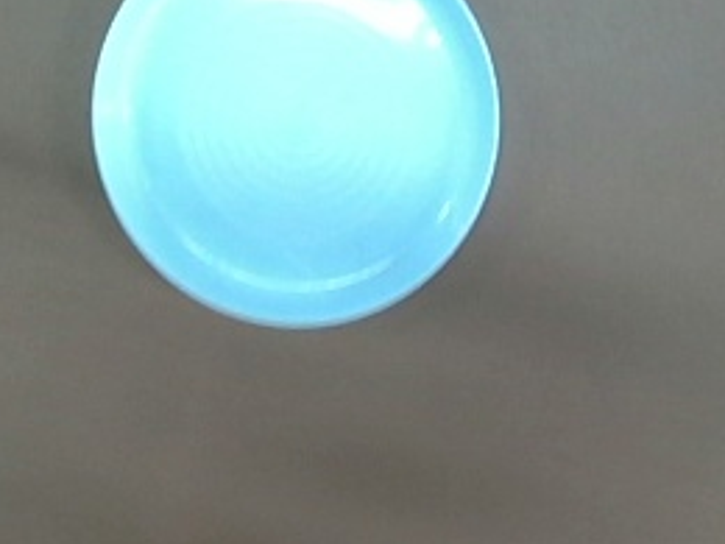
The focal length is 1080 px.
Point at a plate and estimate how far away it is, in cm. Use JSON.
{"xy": [294, 87], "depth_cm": 49.7}
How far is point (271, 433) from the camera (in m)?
0.55
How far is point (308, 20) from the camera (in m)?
0.49
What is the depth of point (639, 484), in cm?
55.3
